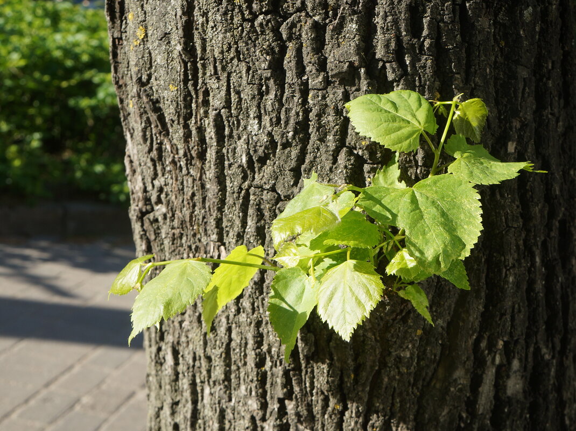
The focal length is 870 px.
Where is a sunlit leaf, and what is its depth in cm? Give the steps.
Pixel: (290, 304)
Edge pixels: (286, 361), (294, 267)
Size in the image = √((294 − 286)² + (361 − 267)²) = 94 px
Physical size ≈ 7.1 cm
Depth = focal length × physical size ÷ size in the image = 870 × 7.1 ÷ 94 = 65.7 cm
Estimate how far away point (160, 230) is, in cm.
79.3
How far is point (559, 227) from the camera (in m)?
0.744
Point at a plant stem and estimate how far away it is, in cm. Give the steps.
Pixel: (216, 262)
Edge pixels: (150, 263), (280, 268)
Size in the image = √((280 − 150)² + (268 − 263)²) = 130 px
Physical size ≈ 9.4 cm
Depth = focal length × physical size ÷ size in the image = 870 × 9.4 ÷ 130 = 62.9 cm
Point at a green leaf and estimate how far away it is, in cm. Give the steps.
Pixel: (430, 218)
Edge pixels: (362, 193), (478, 235)
Size in the image = √((478 − 362)² + (235 − 193)²) = 123 px
Physical size ≈ 8.5 cm
Depth = focal length × physical size ÷ size in the image = 870 × 8.5 ÷ 123 = 60.1 cm
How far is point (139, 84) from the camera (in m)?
0.750
